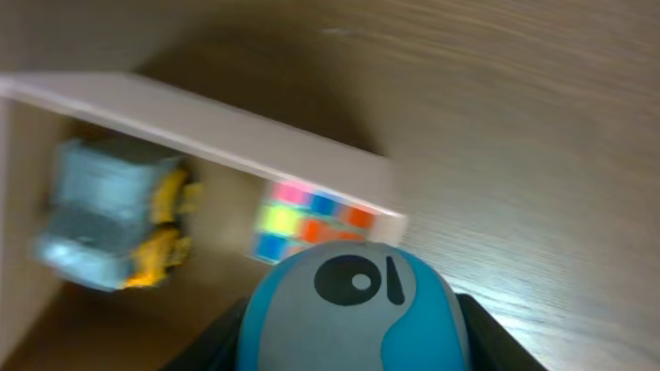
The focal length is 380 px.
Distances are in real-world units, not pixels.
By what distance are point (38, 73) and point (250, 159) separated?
0.201 meters

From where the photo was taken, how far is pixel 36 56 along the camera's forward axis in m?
0.256

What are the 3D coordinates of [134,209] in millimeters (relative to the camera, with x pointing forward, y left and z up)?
(209, 107, -13)

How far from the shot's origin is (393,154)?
0.254 metres

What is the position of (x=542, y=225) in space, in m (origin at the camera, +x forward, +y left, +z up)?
(0.259, -0.149, -0.028)

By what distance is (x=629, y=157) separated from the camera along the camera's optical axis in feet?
0.785

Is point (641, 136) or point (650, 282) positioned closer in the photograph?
point (641, 136)

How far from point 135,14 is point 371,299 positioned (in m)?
0.250

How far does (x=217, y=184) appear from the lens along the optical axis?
10.64 inches

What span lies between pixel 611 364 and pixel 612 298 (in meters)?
0.060

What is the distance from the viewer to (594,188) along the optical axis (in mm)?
248

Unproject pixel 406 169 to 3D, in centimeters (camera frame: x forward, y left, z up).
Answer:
(25.6, -5.2, 1.1)

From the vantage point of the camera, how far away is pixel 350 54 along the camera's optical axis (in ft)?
0.778

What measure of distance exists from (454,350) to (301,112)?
7.84 inches

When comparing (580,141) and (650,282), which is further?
(650,282)

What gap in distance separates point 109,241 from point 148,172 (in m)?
0.042

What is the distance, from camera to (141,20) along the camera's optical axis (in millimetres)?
243

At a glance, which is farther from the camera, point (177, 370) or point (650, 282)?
point (650, 282)

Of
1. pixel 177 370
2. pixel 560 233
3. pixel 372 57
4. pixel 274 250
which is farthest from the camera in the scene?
pixel 560 233

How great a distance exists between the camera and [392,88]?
241 millimetres

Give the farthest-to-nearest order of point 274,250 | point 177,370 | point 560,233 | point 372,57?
point 560,233 → point 372,57 → point 274,250 → point 177,370

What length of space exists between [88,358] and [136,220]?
12.5 cm

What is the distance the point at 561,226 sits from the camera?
0.845 ft
